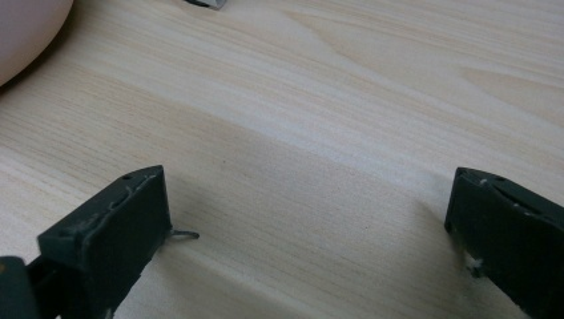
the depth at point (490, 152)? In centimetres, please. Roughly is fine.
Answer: 11 cm.
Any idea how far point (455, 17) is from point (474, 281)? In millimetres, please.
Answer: Estimated: 126 mm.
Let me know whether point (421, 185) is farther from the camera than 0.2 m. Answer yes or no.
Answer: no
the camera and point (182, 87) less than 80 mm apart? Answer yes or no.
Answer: no
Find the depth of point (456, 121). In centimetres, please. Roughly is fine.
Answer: About 12 cm.
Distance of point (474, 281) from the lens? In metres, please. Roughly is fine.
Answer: 0.09 m, roughly.
